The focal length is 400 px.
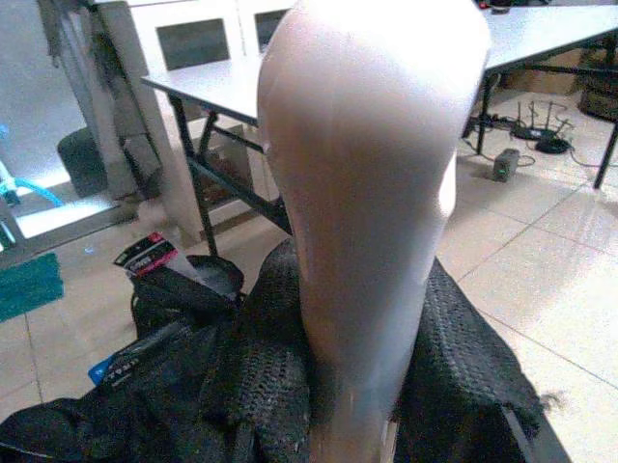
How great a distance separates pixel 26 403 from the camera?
3.334 feet

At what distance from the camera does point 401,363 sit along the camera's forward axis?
0.204 feet

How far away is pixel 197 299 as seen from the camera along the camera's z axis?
0.931 metres

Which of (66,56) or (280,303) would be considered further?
(66,56)

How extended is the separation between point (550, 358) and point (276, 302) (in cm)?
108.5

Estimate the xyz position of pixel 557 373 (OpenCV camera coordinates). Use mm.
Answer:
(566, 328, 903)

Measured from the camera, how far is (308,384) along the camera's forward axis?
6.4cm

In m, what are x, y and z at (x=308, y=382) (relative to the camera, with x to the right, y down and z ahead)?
(-0.001, 0.025, 0.064)

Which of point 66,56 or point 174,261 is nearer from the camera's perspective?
point 174,261

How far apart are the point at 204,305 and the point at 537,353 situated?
2.666 ft

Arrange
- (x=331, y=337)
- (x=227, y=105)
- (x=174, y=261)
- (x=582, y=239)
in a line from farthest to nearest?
(x=582, y=239)
(x=174, y=261)
(x=227, y=105)
(x=331, y=337)

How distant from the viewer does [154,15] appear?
3.832 feet

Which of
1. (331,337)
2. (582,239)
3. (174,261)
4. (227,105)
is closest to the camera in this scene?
(331,337)

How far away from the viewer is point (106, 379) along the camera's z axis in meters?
0.803

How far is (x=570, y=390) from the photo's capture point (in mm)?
869

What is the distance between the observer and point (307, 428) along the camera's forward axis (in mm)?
57

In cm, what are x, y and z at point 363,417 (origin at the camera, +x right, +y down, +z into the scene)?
(0.9, 3.2, 6.7)

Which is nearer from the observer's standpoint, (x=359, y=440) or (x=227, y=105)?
(x=359, y=440)

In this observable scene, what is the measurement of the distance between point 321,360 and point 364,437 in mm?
20

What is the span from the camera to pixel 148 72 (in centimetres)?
123.3

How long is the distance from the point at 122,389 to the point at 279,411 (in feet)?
2.900
